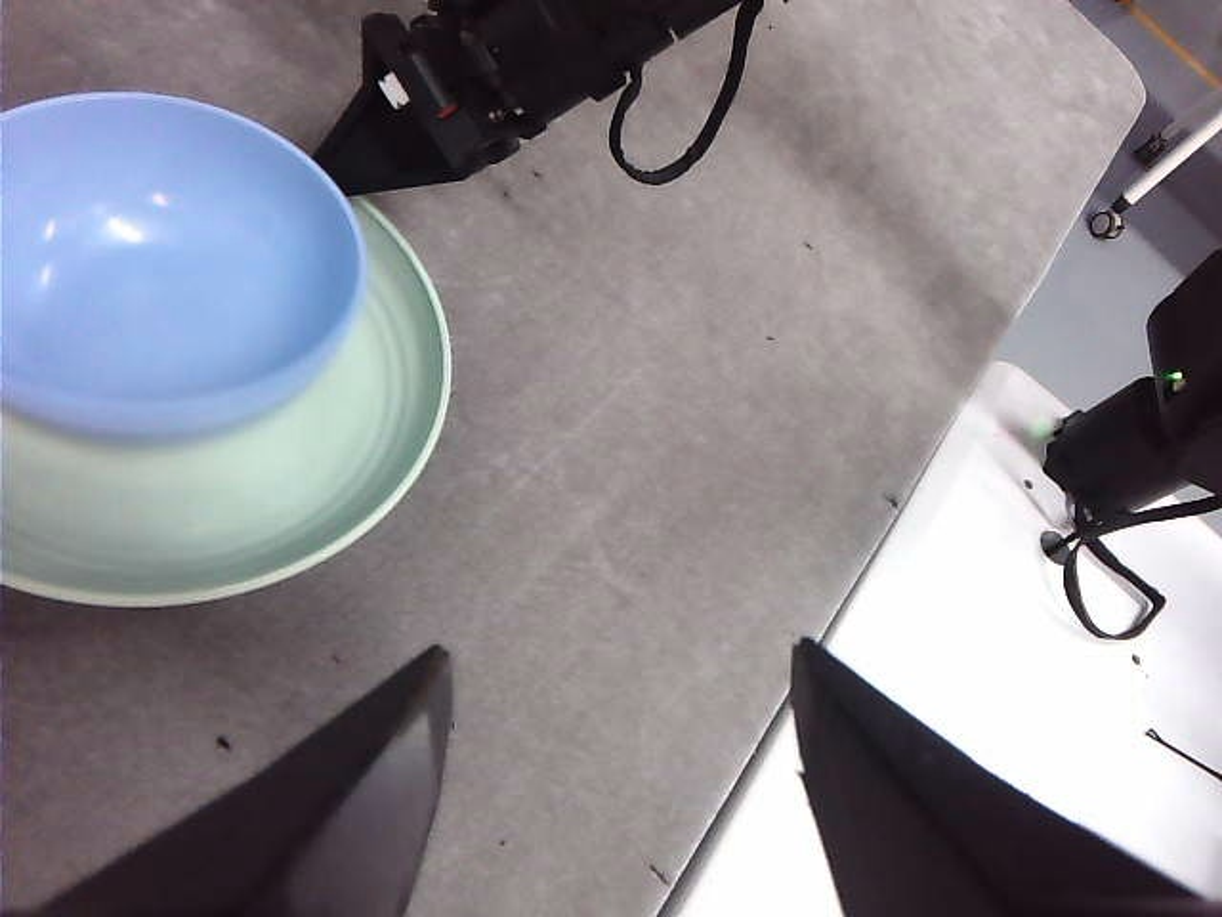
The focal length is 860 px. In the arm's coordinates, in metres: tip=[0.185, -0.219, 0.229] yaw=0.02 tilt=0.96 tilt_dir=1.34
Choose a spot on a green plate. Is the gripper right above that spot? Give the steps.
Green plate: at (249, 516)
Where the gripper would land: (423, 860)
Error right in the image ≈ -0.075 m
Error up in the image ≈ 0.101 m
Image right, in the arm's axes = (cos(yaw), sin(yaw)) = (cos(0.02), sin(0.02)) = (1.000, 0.020)
Image up, in the arm's axes = (-sin(yaw), cos(yaw)) = (-0.020, 1.000)
Move = error right · image right + error up · image up = -0.075 · (1.000, 0.020) + 0.101 · (-0.020, 1.000) = (-0.077, 0.100) m
New position = tip + move = (0.185, -0.219) + (-0.077, 0.100) = (0.108, -0.119) m
Length of the move = √((-0.077)² + 0.100²) = 0.126 m
Lined up (within 0.02 m)? 0.126 ≥ 0.02, so no
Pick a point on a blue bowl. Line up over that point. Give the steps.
Blue bowl: at (165, 256)
Where the gripper would land: (423, 860)
Error right in the image ≈ -0.118 m
Error up in the image ≈ 0.181 m
Image right, in the arm's axes = (cos(yaw), sin(yaw)) = (cos(0.02), sin(0.02)) = (1.000, 0.020)
Image up, in the arm's axes = (-sin(yaw), cos(yaw)) = (-0.020, 1.000)
Move = error right · image right + error up · image up = -0.118 · (1.000, 0.020) + 0.181 · (-0.020, 1.000) = (-0.122, 0.179) m
New position = tip + move = (0.185, -0.219) + (-0.122, 0.179) = (0.063, -0.040) m
Length of the move = √((-0.122)² + 0.179²) = 0.217 m
Already lined up (within 0.02 m)? 0.217 ≥ 0.02, so no
